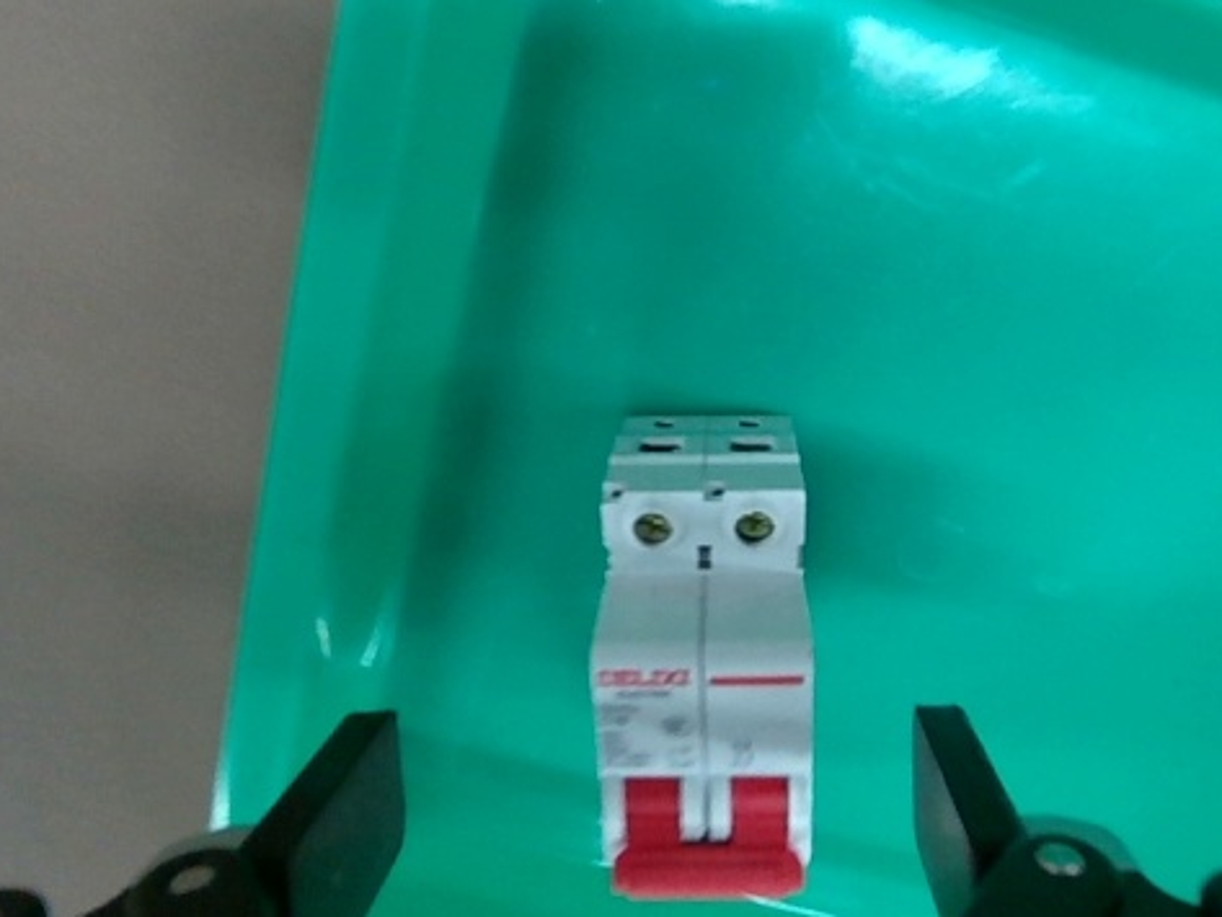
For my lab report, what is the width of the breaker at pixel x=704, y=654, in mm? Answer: 35 millimetres.
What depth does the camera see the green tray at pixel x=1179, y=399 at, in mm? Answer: 211 millimetres.
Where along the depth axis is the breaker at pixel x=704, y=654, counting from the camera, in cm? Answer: 16.1 centimetres.
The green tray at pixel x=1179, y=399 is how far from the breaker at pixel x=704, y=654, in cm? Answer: 11.9 centimetres.
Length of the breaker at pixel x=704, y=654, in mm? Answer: 89 millimetres.
